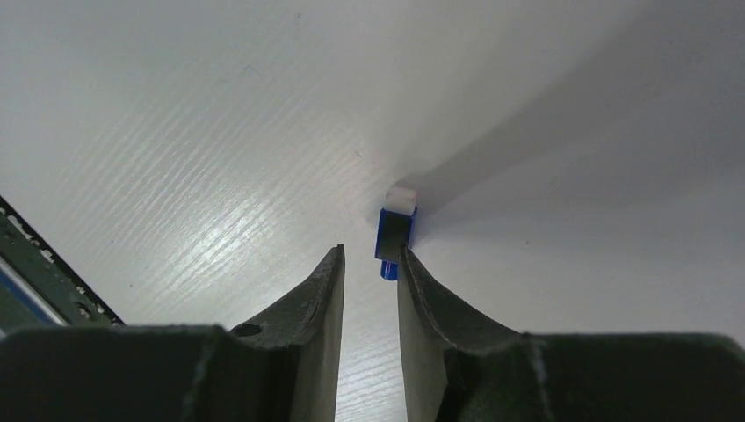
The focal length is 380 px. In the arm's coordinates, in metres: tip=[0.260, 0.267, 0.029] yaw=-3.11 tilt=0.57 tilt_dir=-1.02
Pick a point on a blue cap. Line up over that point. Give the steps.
Blue cap: at (386, 276)
Going straight down, the gripper lands at: (376, 246)
Offset right in the image ≈ 0.002 m
Offset up in the image ≈ -0.016 m
Image right, in the arm's axes = (cos(yaw), sin(yaw)) = (cos(-3.11), sin(-3.11)) = (-1.000, -0.032)
Image up, in the arm's axes = (-sin(yaw), cos(yaw)) = (0.032, -1.000)
Move = offset right * image right + offset up * image up = 0.002 * (-1.000, -0.032) + (-0.016) * (0.032, -1.000) = (-0.003, 0.016) m
Target = tip + move = (0.260, 0.267) + (-0.003, 0.016) = (0.257, 0.283) m
Length of the move = sqrt((-0.003)^2 + 0.016^2) = 0.016 m
Already lined up (within 0.02 m)? 0.016 < 0.02, so yes
